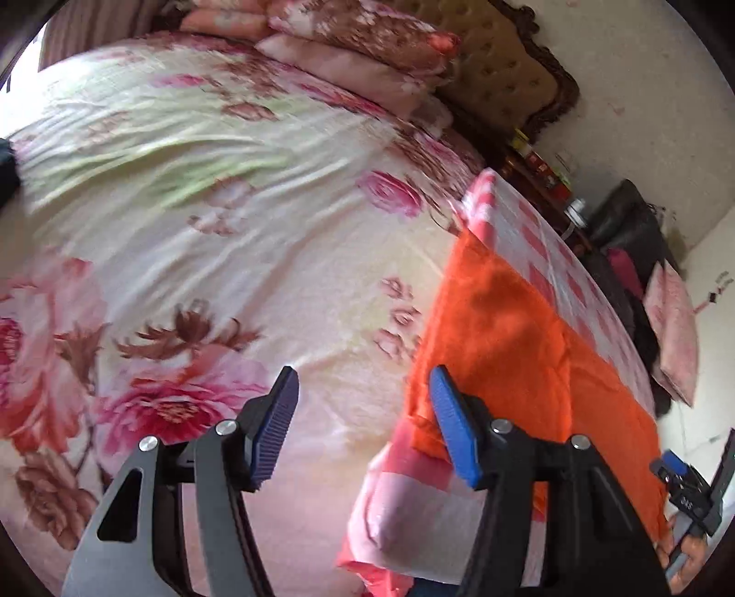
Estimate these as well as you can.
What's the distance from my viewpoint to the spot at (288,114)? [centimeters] From the viewpoint of this photo, the spot at (288,114) is 48.5 centimeters away.
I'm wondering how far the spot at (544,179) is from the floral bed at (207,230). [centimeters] Measured point to point, the floral bed at (207,230) and the spot at (544,179) are 133.4 centimeters apart.
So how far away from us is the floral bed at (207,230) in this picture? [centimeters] The floral bed at (207,230) lies at roughly 26.3 centimeters from the camera.
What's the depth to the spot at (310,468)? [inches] The spot at (310,468) sits 7.7 inches from the camera.
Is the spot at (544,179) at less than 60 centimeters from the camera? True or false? false
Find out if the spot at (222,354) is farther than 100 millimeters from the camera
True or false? true
